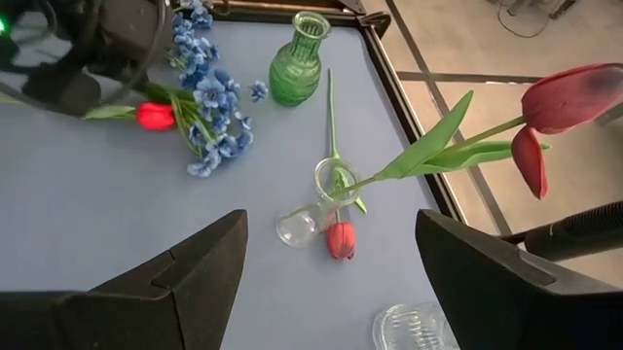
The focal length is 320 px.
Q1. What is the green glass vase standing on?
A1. The green glass vase is standing on the blue-grey table.

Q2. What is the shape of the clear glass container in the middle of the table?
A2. an hourglass, narrow in the middle

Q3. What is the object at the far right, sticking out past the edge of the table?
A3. a red tulip

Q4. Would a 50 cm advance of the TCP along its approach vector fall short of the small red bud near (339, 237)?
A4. no

